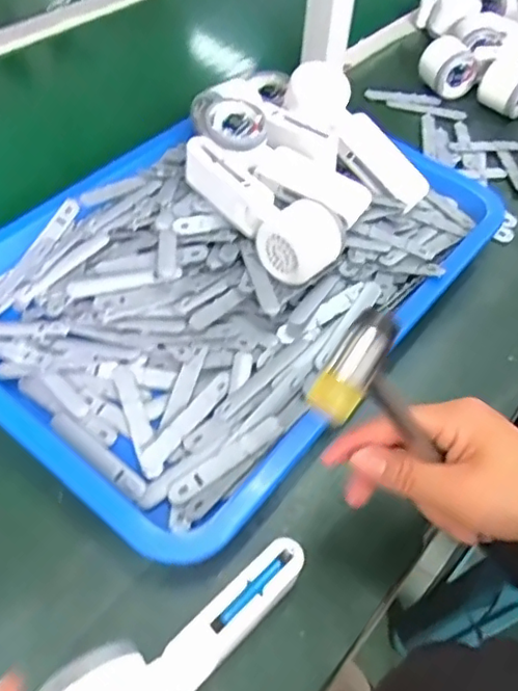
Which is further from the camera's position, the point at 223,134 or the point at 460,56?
the point at 460,56

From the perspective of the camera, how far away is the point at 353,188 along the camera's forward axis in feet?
1.793

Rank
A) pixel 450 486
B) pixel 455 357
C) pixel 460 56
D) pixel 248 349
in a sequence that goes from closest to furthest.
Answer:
1. pixel 450 486
2. pixel 248 349
3. pixel 455 357
4. pixel 460 56

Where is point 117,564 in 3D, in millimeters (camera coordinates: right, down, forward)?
(-94, 146, 404)

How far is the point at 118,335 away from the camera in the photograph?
0.492 meters

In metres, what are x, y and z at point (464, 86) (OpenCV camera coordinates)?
(0.262, -0.330, 0.766)

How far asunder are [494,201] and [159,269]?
33.3 cm

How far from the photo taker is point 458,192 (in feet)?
1.986

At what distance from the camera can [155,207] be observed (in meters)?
0.545

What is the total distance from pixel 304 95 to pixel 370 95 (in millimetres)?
240

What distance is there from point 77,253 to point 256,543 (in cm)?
29.6

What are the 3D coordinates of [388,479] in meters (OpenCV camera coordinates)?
(0.075, 0.077, 0.346)

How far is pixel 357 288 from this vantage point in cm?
51.3

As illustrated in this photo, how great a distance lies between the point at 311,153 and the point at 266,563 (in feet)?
1.188

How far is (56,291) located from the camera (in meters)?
0.515

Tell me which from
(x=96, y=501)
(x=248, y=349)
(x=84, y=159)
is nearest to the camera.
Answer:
(x=96, y=501)

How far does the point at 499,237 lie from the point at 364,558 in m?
0.367

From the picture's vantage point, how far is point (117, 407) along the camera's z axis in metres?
0.461

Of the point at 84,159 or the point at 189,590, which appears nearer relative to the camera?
the point at 189,590

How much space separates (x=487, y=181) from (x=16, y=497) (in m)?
0.565

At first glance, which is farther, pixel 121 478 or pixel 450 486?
pixel 121 478

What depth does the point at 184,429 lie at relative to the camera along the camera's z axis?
449 mm

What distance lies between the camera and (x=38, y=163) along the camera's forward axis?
2.185m
